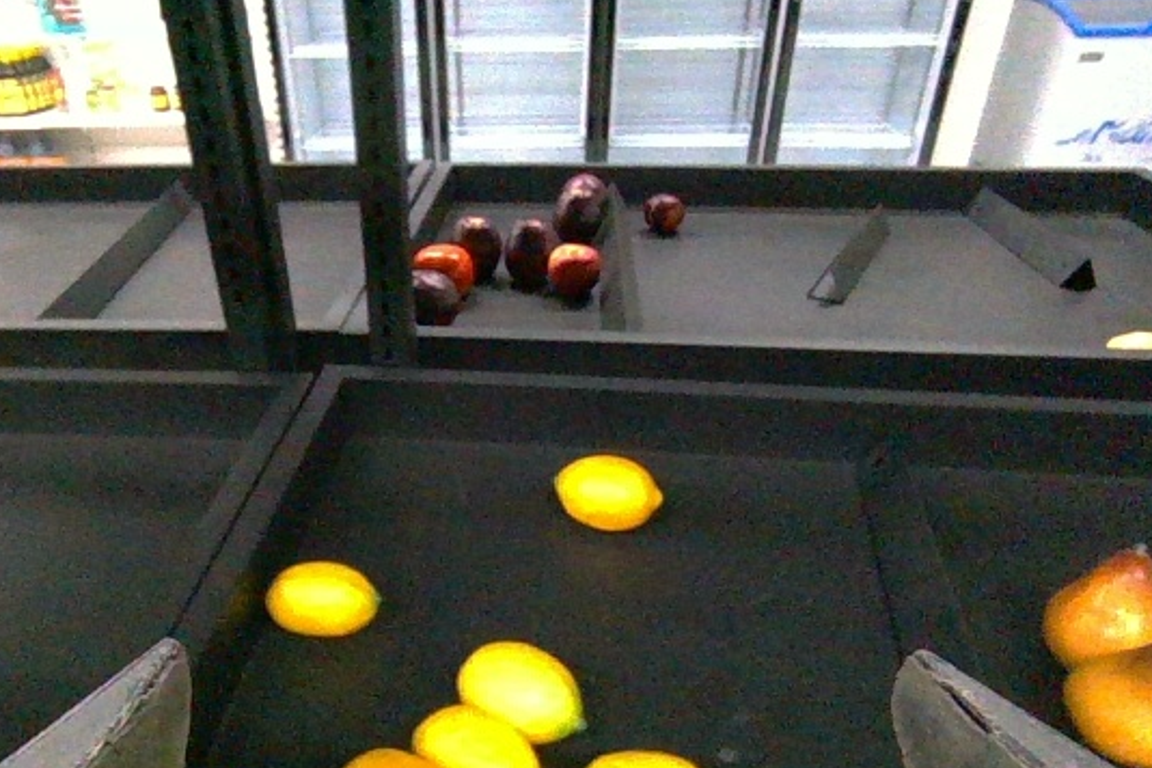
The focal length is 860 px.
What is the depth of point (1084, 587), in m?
0.602
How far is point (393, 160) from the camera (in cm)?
80.5
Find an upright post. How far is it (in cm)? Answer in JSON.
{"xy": [221, 162], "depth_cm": 80.1}
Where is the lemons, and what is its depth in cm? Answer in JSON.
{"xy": [520, 689], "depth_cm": 57.4}
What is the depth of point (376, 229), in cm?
84.5
